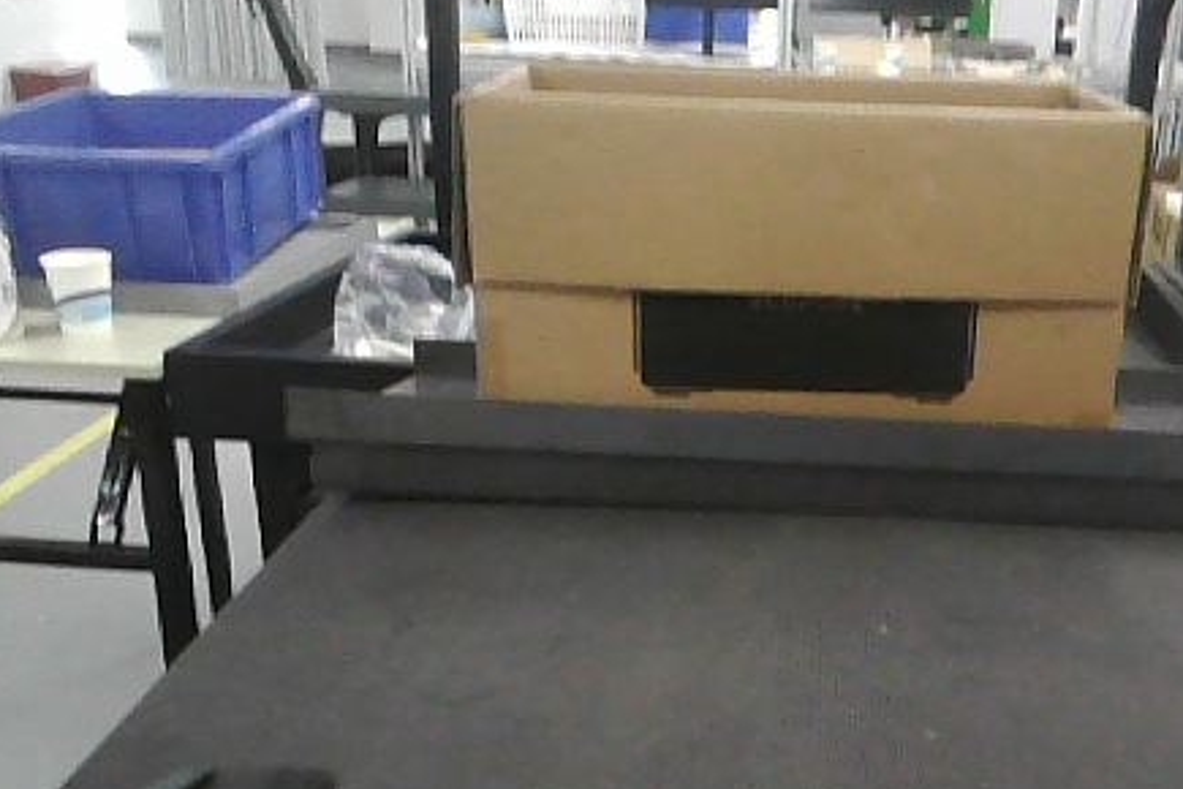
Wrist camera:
Operator: Okay, and how long is the cardboard box at 825,208?
A) 8.9 centimeters
B) 26.3 centimeters
C) 15.3 centimeters
D) 45.0 centimeters
Robot: D) 45.0 centimeters
Operator: which of the cardboard box at 825,208 and the blue bin at 189,183 does the camera see from farther away
A) the cardboard box
B) the blue bin
Robot: B) the blue bin
